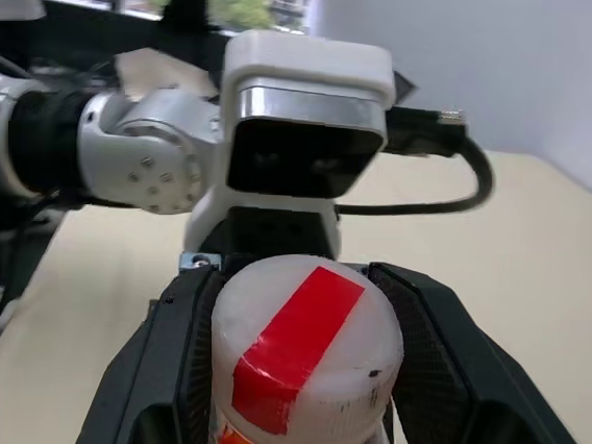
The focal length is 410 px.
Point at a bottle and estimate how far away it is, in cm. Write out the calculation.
Location: (307, 352)
Edges: (213, 370), (396, 376)
Apparent span = √((396 - 213)² + (376 - 370)²) = 183 px
Actual span ≈ 3.4 cm
Distance = focal length · actual span / apparent span = 410 · 3.4 / 183 = 7.6 cm
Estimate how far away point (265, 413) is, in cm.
7.3
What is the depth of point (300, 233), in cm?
14.3
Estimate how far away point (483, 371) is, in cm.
6.3
